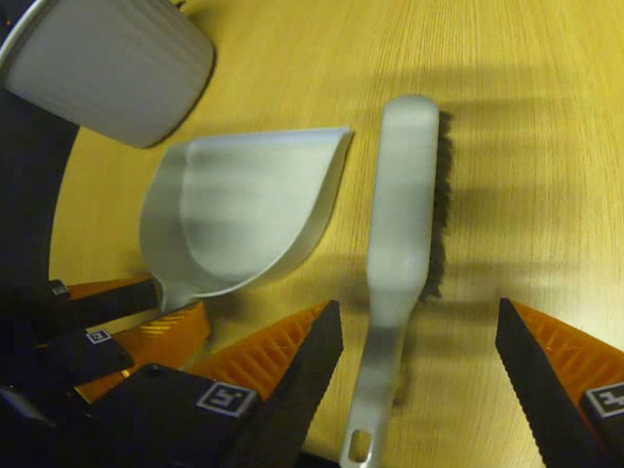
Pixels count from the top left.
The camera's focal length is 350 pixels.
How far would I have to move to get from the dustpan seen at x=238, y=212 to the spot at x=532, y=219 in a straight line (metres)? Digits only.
0.236
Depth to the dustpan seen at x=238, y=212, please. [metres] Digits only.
0.299
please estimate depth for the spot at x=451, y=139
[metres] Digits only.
0.224
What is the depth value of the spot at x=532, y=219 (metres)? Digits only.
0.191
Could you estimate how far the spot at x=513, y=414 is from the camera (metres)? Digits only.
0.180
